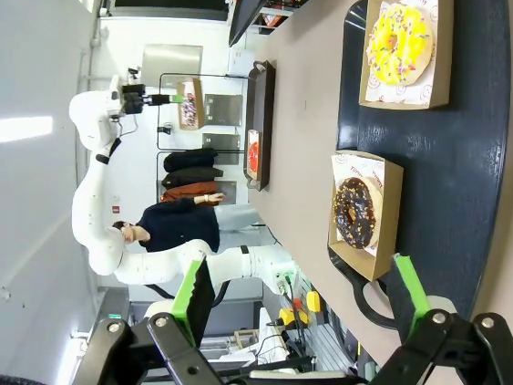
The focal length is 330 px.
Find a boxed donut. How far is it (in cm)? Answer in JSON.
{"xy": [367, 180], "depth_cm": 39.1}
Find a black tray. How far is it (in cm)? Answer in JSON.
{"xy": [450, 147], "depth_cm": 29.5}
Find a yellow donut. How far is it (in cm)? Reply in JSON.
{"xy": [402, 37], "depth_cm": 30.5}
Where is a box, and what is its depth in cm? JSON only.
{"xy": [428, 92], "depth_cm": 28.9}
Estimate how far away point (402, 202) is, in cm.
36.8
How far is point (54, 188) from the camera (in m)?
2.72
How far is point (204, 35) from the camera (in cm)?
410.3
